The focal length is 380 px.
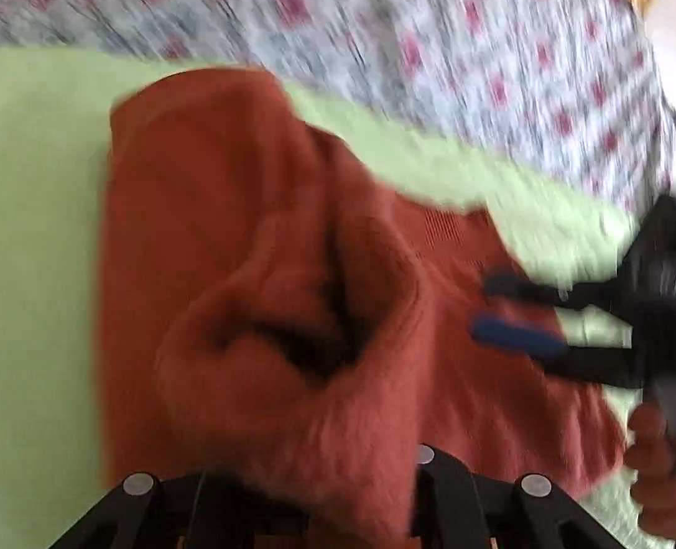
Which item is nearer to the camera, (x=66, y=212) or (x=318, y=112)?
(x=66, y=212)

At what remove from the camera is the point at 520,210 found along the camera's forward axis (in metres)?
0.421

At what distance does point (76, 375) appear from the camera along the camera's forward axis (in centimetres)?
16.7

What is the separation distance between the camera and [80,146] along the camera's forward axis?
0.241m

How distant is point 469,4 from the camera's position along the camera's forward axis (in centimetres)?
35.9

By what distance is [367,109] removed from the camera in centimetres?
40.5

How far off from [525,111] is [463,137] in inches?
4.73

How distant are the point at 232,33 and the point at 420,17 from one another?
20.8 centimetres

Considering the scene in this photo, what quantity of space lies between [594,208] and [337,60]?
0.510m

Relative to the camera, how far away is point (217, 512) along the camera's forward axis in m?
0.059

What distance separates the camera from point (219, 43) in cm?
34.7

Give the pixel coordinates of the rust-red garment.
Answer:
(283,261)

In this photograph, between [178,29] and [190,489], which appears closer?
[190,489]

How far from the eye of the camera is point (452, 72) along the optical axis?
0.411m

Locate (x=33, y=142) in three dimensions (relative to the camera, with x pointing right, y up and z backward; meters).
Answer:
(-0.245, 0.108, -0.223)

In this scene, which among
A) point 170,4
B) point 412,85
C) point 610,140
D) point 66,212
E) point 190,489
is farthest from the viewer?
point 610,140

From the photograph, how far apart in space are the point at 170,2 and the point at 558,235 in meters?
0.526

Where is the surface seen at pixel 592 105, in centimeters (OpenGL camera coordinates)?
(43.1, 28.8, -49.7)
